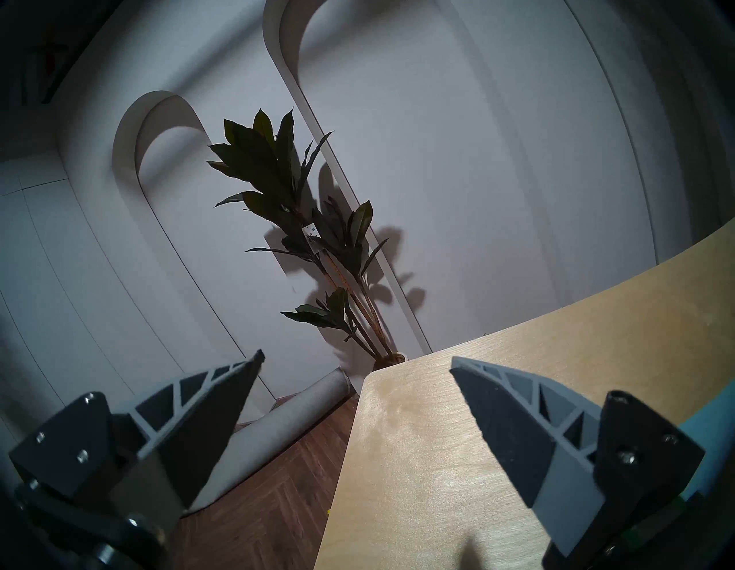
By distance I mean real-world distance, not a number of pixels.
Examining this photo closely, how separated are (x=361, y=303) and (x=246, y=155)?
2.847ft

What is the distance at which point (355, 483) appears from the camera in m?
0.299

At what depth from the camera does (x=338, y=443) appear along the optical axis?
4.649 ft

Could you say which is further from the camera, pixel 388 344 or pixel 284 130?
pixel 388 344

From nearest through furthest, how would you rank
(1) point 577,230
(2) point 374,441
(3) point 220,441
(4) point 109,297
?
1. (3) point 220,441
2. (2) point 374,441
3. (1) point 577,230
4. (4) point 109,297

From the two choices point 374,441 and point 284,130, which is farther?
point 284,130

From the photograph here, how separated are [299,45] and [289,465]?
7.255ft

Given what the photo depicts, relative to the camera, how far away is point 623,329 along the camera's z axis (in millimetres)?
288

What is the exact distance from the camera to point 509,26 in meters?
0.925

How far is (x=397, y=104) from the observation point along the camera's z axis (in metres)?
1.287

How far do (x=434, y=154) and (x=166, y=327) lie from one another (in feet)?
6.837

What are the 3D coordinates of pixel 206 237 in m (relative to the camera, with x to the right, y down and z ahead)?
(-1.002, -0.297, 1.748)

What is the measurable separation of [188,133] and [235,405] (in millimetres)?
1977

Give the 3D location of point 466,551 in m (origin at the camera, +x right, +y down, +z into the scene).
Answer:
(0.086, 0.216, 0.182)

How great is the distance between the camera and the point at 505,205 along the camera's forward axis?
1.349m

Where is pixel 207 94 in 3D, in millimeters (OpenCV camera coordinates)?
(-771, -953, 1244)

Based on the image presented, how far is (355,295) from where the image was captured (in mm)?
1361

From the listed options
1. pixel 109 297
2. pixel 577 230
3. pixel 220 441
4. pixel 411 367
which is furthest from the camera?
pixel 109 297

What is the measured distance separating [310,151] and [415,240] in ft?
2.288

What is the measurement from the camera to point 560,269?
1328 mm

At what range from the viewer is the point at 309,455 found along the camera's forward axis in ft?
4.698

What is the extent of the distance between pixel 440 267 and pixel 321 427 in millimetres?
1160

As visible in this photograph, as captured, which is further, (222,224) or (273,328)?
(273,328)
